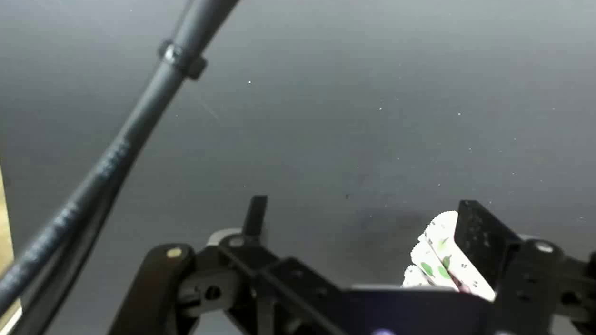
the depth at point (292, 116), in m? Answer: about 0.529 m
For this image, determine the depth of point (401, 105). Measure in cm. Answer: about 52.8 cm
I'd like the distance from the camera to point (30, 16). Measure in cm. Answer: about 47.7 cm
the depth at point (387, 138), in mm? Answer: about 543 mm
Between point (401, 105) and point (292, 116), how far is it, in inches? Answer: about 6.5 in
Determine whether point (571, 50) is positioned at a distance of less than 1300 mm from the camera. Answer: yes
